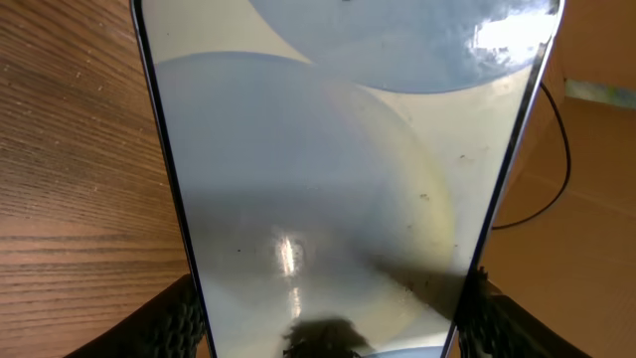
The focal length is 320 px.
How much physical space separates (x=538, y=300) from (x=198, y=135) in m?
0.846

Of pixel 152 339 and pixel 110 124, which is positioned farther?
pixel 110 124

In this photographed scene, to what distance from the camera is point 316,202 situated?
76mm

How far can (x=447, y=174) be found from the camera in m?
0.073

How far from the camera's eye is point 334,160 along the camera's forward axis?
70mm

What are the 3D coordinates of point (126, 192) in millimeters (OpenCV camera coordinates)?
(-143, 9, 238)

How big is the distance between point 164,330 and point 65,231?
8.29 inches

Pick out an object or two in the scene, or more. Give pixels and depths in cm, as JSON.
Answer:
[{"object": "slim blue-screened phone", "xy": [327, 149], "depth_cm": 6.9}]

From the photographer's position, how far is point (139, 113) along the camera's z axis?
22.2 centimetres

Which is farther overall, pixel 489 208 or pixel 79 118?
pixel 79 118

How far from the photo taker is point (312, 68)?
61mm

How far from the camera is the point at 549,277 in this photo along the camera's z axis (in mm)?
694

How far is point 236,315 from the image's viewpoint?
92 mm

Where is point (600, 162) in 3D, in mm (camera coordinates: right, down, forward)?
(618, -38, 701)

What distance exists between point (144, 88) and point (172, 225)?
0.114 metres

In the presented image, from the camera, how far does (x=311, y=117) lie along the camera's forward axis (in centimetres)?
6.6

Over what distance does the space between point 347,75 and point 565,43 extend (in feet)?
2.563

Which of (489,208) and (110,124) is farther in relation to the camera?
(110,124)
